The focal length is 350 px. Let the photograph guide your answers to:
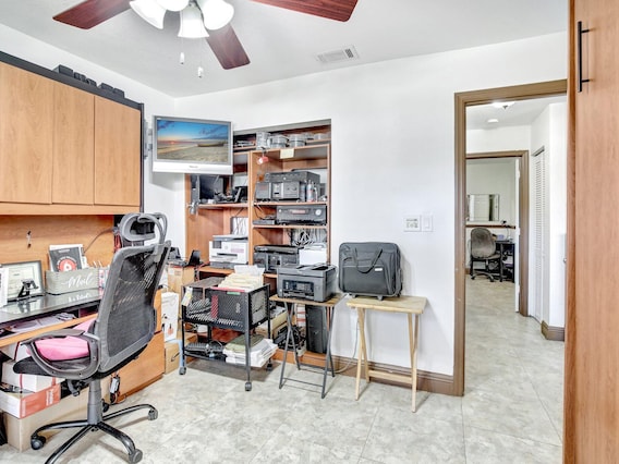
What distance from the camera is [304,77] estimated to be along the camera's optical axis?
3086mm

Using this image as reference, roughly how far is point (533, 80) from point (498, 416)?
2290 millimetres

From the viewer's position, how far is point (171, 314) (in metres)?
3.01

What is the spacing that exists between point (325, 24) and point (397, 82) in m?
0.79

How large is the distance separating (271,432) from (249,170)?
2153 millimetres

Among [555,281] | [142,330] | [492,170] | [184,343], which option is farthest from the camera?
[492,170]

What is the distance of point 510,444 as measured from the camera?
2.04 m

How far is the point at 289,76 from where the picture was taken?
312 centimetres

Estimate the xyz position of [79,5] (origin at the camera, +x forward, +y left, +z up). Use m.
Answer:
(1.56, 1.07, 1.04)

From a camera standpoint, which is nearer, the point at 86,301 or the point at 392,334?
the point at 86,301

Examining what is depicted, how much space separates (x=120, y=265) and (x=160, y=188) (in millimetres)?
1998

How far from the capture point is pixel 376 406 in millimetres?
2430

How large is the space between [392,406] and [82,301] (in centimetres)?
218

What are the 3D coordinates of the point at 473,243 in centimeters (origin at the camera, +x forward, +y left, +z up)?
(742, -343, -24)

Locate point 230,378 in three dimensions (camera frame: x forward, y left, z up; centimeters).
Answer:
(281, 65, -119)

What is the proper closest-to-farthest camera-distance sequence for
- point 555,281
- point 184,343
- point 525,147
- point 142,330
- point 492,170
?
point 142,330 → point 184,343 → point 555,281 → point 525,147 → point 492,170

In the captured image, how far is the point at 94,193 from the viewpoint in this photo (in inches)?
98.3

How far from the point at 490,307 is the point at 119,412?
192 inches

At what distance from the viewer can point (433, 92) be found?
2.67 m

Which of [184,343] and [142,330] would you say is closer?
[142,330]

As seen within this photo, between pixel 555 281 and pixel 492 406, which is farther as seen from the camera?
pixel 555 281

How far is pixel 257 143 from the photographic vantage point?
3.22 m

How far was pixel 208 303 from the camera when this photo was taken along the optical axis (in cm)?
299
